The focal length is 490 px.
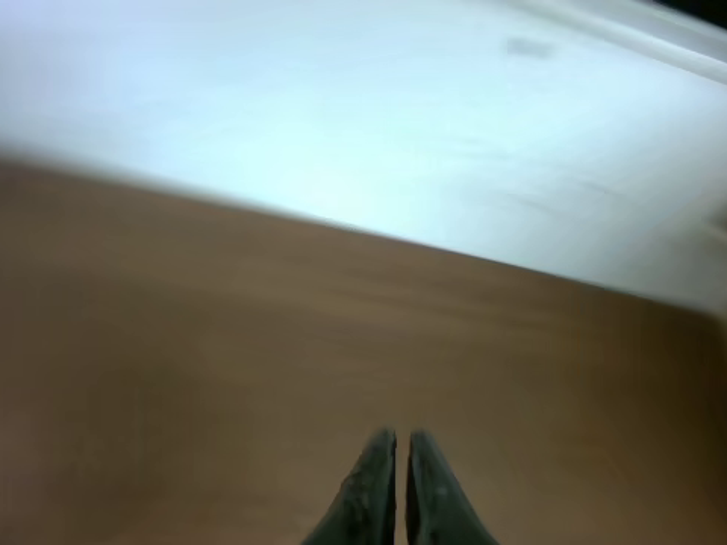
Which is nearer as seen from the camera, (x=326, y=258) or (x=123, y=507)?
(x=123, y=507)

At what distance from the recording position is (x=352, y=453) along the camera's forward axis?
1.821 ft

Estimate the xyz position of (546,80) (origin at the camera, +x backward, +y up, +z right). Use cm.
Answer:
(-51.0, 20.6, 19.6)

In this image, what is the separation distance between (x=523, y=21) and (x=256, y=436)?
505 mm

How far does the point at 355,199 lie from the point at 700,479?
2.031 feet

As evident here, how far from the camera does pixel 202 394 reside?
554 millimetres

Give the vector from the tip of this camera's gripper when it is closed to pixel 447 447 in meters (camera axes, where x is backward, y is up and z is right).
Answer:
(-0.489, -0.175, 0.094)

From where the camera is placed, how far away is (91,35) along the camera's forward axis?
1.704 feet

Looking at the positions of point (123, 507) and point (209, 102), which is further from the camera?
point (209, 102)

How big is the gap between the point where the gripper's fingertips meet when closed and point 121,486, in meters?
0.49

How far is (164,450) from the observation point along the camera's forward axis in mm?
514

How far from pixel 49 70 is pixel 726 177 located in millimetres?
814

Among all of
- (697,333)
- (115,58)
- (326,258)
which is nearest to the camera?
(115,58)

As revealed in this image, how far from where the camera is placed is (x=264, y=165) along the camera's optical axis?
25.42 inches

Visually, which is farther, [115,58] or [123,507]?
[115,58]

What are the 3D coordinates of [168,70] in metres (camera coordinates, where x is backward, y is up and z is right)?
(-0.543, 0.217, -0.207)

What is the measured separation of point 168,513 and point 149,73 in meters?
0.45

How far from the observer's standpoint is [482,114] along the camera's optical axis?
1.808 ft

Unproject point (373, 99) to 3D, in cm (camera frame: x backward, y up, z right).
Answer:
(-54.8, 19.3, 1.2)

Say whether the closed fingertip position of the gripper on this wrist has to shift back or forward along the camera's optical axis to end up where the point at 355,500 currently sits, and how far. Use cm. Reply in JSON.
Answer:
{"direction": "back", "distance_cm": 2.9}

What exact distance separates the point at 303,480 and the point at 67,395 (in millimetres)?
255

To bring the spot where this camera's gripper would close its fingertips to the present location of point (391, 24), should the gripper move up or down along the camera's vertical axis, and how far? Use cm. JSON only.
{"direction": "up", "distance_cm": 27.7}

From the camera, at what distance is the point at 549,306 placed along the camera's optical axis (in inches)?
29.36

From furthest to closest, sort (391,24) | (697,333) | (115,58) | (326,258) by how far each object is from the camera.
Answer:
(697,333) → (326,258) → (115,58) → (391,24)

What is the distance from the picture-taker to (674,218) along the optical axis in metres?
0.66

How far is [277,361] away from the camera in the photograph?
595mm

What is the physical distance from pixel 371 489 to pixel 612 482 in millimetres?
674
